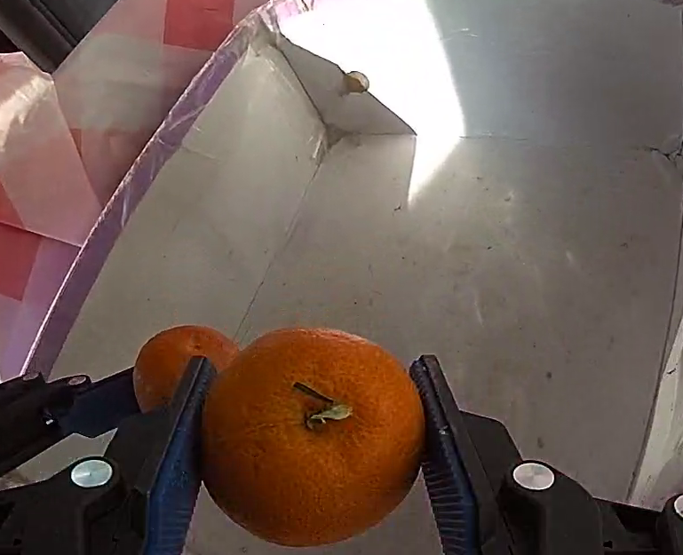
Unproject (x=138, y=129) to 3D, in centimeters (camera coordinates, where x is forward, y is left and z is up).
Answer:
(29.6, 11.9, 8.6)

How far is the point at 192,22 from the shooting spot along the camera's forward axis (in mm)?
315

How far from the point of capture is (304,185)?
36.5 centimetres

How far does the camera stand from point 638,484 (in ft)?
0.63

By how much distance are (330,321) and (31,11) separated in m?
0.54

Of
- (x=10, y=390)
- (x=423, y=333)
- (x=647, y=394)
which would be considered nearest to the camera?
(x=10, y=390)

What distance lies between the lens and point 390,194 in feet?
1.10

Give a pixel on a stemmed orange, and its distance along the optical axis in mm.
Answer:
(313, 434), 90 mm

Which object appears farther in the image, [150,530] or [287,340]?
[287,340]

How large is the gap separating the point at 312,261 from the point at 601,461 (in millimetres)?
204

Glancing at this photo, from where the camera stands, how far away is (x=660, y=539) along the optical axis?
0.07 meters

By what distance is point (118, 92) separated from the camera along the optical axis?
0.922 ft

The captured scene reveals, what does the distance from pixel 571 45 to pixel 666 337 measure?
0.15m

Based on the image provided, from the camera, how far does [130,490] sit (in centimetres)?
7.6

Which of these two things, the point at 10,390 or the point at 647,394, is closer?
the point at 10,390

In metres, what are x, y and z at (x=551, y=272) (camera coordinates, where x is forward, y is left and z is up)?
(0.265, -0.106, 0.002)

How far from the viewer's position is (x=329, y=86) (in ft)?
1.12

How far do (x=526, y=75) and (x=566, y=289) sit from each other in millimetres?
115
